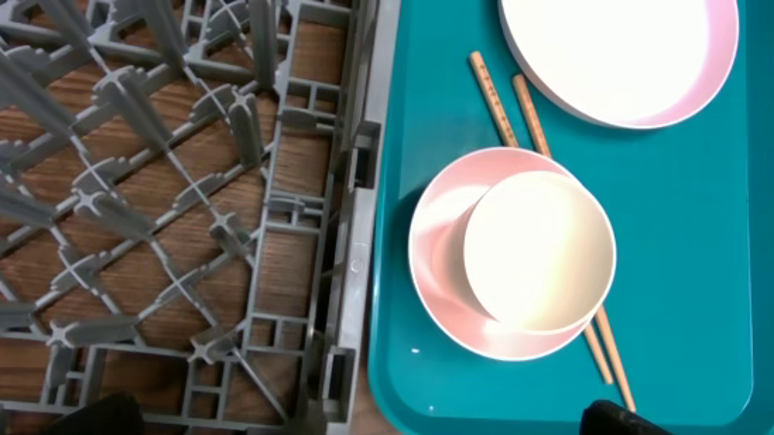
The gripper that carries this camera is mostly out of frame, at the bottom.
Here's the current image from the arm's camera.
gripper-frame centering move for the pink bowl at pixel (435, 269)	right 1.6 inches, then down 1.7 inches
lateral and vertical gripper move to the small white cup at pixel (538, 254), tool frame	right 3.4 inches, then down 1.0 inches
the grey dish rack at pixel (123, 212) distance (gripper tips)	6.4 inches
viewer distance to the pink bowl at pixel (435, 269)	9.7 inches
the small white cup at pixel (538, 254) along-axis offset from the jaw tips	5.1 inches
